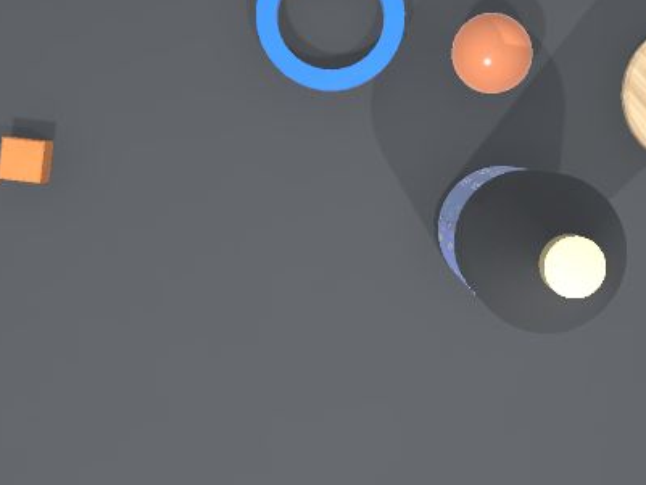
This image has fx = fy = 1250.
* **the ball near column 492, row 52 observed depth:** 84.1 cm
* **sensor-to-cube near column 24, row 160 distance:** 87.7 cm
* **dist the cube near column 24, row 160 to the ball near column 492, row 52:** 32.8 cm
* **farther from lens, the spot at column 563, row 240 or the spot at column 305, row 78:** the spot at column 305, row 78
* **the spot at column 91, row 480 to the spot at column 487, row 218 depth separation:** 25.8 cm
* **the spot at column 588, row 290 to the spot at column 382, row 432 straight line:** 35.2 cm
